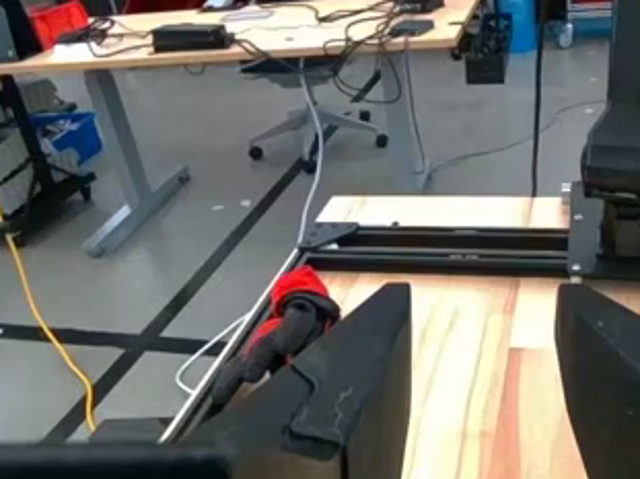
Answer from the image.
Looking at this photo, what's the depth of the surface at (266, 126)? approximately 3.75 m
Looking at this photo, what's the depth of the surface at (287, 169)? approximately 3.23 m
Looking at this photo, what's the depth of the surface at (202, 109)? approximately 4.19 m
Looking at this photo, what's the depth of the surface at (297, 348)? approximately 0.61 m
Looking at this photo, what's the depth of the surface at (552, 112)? approximately 3.30 m
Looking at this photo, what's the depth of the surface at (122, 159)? approximately 2.95 m
